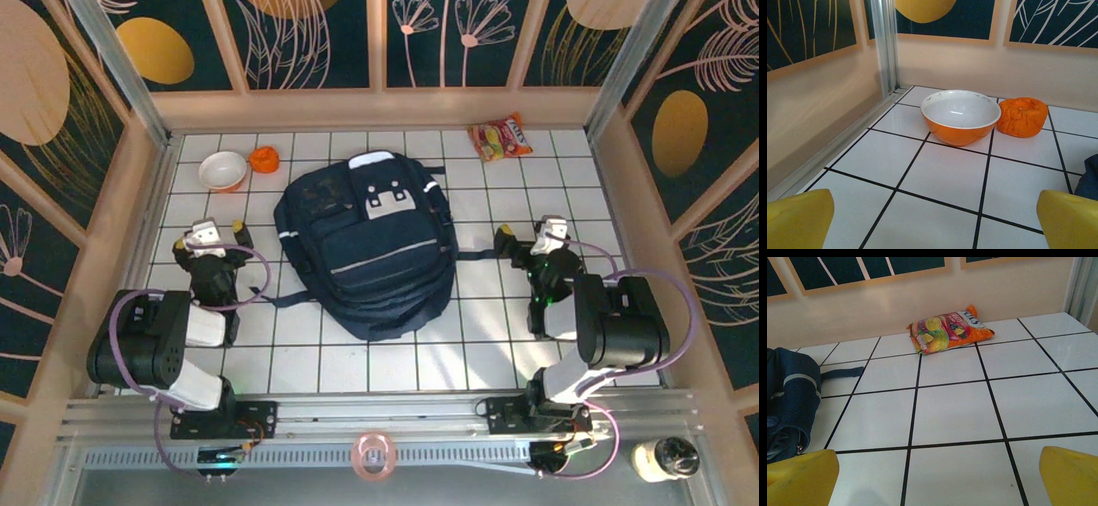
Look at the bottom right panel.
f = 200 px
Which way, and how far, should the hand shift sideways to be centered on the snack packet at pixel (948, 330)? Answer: Best guess: 2.5 cm to the right.
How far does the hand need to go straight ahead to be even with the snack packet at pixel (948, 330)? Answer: About 30.1 cm along the axis.
